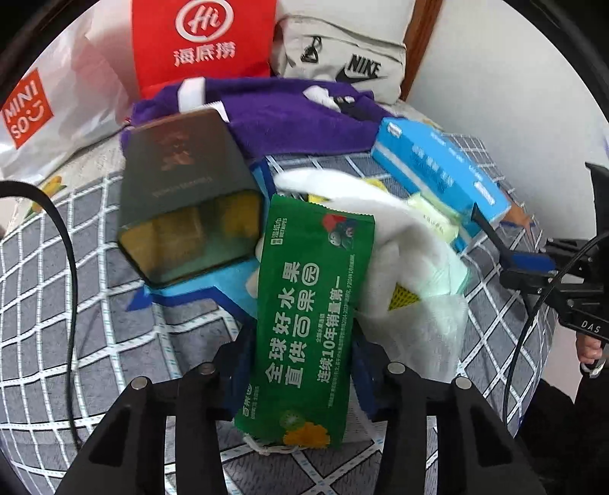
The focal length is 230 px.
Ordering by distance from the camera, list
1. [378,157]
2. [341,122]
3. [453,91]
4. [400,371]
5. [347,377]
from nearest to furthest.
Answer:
[400,371]
[347,377]
[341,122]
[378,157]
[453,91]

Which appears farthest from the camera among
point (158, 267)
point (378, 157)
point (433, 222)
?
point (378, 157)

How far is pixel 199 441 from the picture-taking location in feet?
0.146

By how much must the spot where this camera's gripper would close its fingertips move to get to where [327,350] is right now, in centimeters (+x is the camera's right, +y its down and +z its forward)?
(1.2, 0.2, -3.4)

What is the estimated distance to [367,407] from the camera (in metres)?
0.070

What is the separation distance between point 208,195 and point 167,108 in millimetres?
265

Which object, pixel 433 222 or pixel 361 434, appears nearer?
pixel 361 434

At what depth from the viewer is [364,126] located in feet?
0.725

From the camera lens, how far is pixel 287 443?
8.7 centimetres

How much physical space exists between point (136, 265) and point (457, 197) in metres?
0.248

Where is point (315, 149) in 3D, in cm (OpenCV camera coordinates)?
(1.6, -11.9, 21.9)

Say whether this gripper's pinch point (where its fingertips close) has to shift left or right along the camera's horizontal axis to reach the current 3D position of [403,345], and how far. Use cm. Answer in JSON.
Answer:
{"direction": "right", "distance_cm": 5.5}

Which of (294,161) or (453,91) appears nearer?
(294,161)

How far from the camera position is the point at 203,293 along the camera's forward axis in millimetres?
137

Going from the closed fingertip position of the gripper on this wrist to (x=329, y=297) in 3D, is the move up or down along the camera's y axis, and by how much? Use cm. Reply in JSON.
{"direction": "up", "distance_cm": 2.0}

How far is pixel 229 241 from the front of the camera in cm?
13.1

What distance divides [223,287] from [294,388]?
7.8 cm

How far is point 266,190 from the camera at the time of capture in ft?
0.624

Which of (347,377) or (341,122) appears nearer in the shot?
(347,377)

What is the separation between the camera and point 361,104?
307 millimetres

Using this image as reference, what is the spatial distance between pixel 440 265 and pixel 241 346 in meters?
0.115

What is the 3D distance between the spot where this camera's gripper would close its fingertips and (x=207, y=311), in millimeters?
56

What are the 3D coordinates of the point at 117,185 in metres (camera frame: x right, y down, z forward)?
(-0.170, -0.074, 0.158)

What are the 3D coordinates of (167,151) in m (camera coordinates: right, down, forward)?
(-0.079, -0.068, 0.112)

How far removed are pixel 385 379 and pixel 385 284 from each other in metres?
0.053

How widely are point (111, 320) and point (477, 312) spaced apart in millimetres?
282

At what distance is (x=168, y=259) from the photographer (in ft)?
0.382
